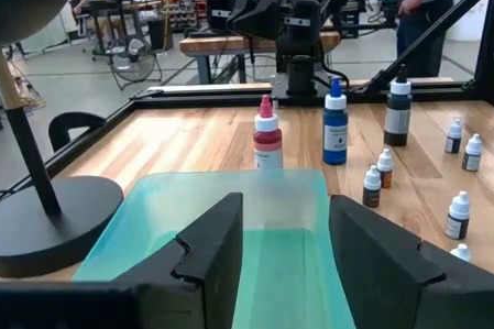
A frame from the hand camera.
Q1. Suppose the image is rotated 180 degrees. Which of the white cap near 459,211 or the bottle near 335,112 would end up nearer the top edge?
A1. the white cap

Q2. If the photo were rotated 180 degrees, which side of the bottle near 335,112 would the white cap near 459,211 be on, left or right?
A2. left

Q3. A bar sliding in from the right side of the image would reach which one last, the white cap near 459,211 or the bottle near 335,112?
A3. the bottle

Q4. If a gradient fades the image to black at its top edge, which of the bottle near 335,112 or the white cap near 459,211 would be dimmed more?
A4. the bottle

